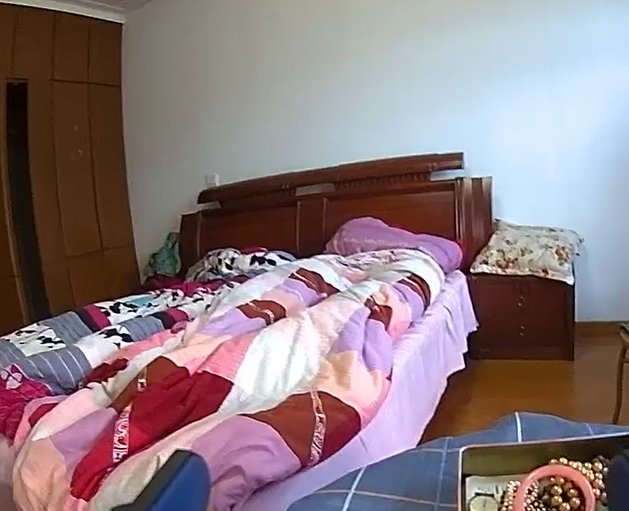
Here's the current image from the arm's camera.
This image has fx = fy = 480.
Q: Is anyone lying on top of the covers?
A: No, nobody can be seen there.
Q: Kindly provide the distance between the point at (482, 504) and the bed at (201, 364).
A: ~0.78 m
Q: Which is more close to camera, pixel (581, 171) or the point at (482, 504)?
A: The point at (482, 504) sits closer.
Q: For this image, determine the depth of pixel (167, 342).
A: The camera is 1.20 m from pixel (167, 342).
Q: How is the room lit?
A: Soft daylight, brighter on the right.
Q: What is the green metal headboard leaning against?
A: The headboard is brown wood, against a wall.
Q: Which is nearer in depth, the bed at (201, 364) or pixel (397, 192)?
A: The bed at (201, 364), it seems.
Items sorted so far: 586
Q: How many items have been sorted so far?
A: 586 items
